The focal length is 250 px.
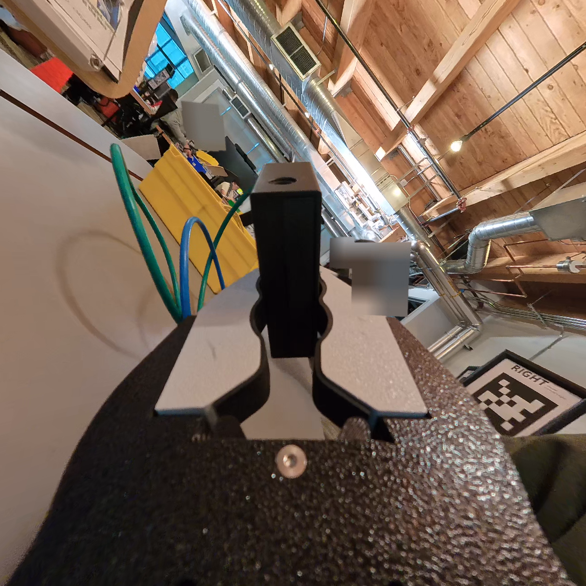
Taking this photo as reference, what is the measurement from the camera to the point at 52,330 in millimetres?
137

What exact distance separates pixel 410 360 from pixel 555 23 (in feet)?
10.49

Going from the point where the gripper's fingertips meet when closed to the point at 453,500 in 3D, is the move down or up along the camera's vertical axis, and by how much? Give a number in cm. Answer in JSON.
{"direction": "down", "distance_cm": 4.8}

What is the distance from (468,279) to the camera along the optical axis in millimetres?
3911

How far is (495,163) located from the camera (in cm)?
284.7

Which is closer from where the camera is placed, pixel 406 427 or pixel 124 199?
pixel 406 427

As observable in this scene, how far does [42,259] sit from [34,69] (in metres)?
3.61

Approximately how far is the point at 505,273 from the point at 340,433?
4219mm

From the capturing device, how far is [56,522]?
0.145 ft

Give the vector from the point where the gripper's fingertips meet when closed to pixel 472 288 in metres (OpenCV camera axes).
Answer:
(2.949, -0.067, 3.893)

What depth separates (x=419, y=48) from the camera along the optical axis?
2665mm

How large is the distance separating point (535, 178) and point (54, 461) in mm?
3295

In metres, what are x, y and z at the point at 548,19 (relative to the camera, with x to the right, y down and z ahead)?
(1.864, -1.995, 1.791)

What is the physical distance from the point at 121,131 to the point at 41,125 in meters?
4.69

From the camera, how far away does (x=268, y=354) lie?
1.436 ft

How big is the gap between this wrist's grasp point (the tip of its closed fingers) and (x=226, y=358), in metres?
0.08

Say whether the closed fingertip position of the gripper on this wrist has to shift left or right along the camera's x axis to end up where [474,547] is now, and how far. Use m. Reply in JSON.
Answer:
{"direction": "right", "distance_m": 0.029}

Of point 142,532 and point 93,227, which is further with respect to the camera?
point 93,227

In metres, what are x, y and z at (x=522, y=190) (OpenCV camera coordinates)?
(2.608, -1.169, 2.799)

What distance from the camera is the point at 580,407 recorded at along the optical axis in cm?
58.0

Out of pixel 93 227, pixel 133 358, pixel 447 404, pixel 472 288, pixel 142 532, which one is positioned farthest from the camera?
pixel 472 288

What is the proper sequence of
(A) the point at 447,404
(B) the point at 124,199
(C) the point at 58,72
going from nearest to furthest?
(A) the point at 447,404 < (B) the point at 124,199 < (C) the point at 58,72

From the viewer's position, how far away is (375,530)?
41mm

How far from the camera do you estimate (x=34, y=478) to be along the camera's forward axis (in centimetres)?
9.3

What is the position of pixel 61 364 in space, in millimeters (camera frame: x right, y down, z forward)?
(-122, 38, 129)

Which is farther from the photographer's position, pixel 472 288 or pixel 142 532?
pixel 472 288

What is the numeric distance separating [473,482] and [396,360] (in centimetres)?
3.2
